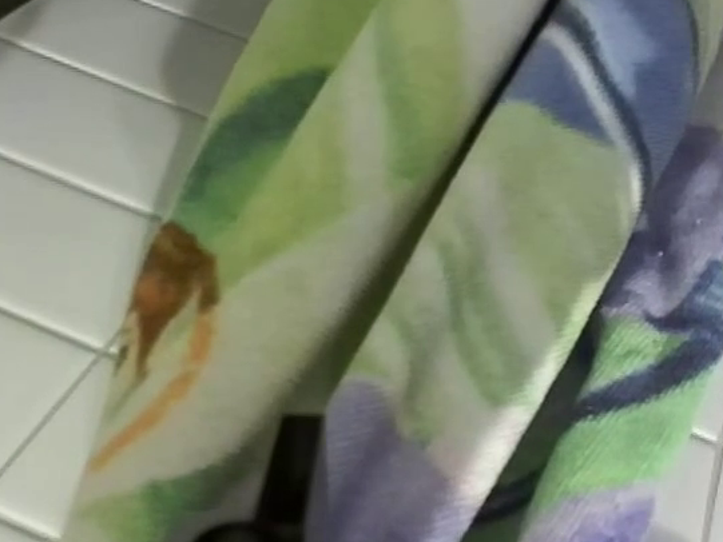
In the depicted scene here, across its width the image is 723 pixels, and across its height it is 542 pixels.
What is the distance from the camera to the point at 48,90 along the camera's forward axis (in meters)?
0.457

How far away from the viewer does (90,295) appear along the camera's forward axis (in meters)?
0.374

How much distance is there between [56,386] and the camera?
0.341 m

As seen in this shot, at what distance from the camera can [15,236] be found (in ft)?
1.278

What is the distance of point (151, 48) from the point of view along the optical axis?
49.1 centimetres

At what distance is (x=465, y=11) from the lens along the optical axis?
20.2cm

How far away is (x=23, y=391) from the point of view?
338 millimetres
